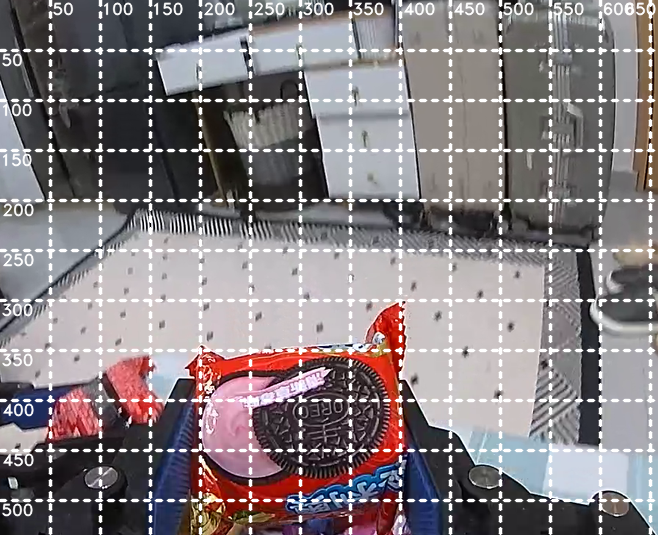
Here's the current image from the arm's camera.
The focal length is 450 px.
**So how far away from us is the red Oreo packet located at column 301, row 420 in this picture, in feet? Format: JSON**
{"value_ft": 0.3}

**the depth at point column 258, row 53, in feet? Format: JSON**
{"value_ft": 5.2}

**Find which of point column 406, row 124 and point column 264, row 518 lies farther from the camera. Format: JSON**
{"value": "point column 406, row 124"}

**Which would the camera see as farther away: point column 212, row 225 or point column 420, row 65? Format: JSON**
{"value": "point column 212, row 225"}

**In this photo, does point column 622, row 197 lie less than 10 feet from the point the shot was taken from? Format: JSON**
{"value": true}

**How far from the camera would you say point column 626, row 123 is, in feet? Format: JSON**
{"value_ft": 5.3}

